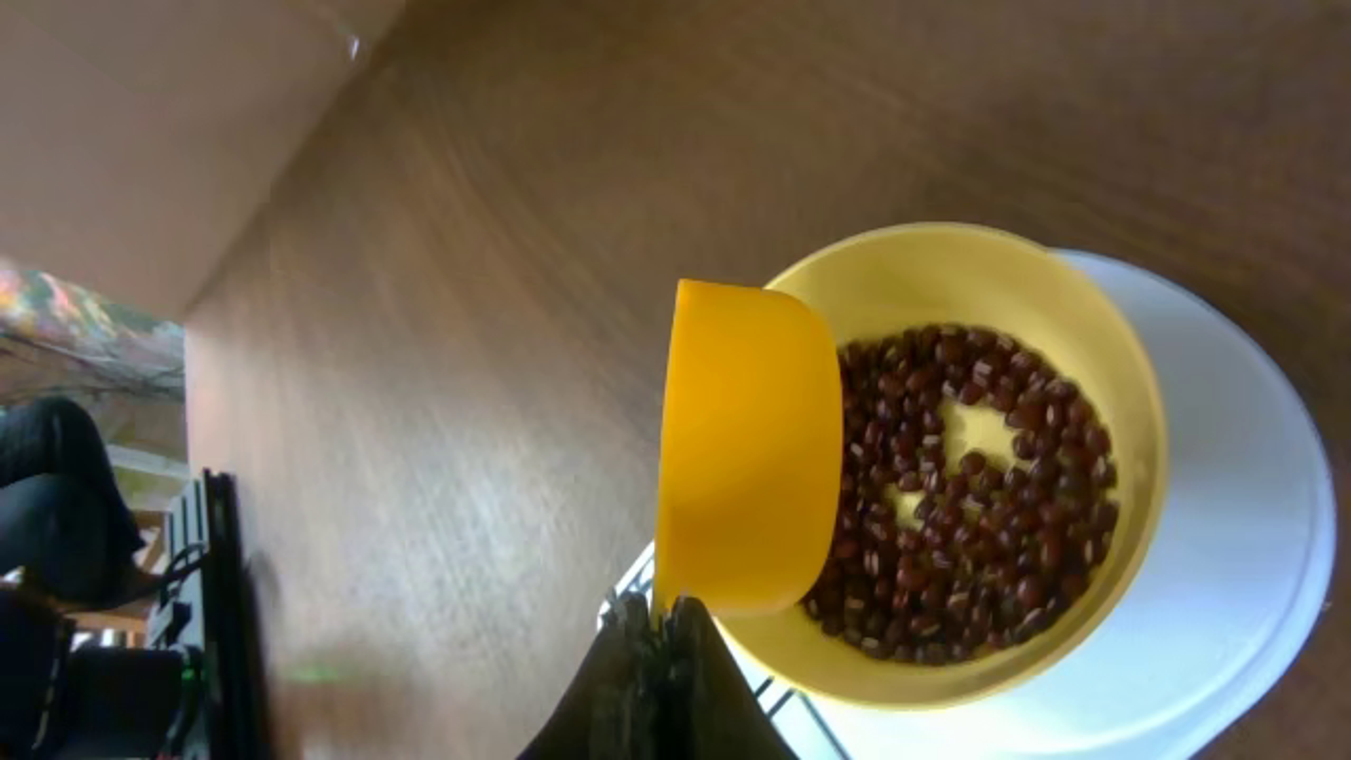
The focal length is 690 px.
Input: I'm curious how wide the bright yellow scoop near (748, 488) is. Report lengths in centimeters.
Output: Somewhere near 3.0 centimeters.
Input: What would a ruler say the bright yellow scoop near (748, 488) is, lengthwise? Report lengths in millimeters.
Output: Around 56 millimeters, longest side.
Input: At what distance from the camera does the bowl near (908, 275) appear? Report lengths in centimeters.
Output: Depth: 19.3 centimeters.
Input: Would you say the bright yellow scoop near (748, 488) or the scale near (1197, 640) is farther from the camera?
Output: Farther: the scale
